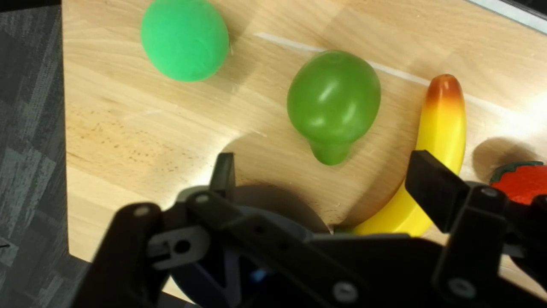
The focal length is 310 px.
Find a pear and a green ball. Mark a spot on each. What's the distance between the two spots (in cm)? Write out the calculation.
Pear: at (335, 100), depth ≈ 19.6 cm
Green ball: at (186, 40), depth ≈ 20.1 cm
Difference across the image ≈ 10.2 cm
Depth difference = 20.1 - 19.6 = 0.5 cm
Total distance = √(difference across the image² + depth difference²) = √(10.2² + 0.5²) = 10.2 cm
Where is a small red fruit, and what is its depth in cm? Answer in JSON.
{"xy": [521, 184], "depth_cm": 22.9}
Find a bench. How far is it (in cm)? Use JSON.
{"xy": [128, 115], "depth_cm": 30.6}
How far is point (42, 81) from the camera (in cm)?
134.6
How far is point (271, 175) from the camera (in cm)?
30.9
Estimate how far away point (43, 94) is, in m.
1.378
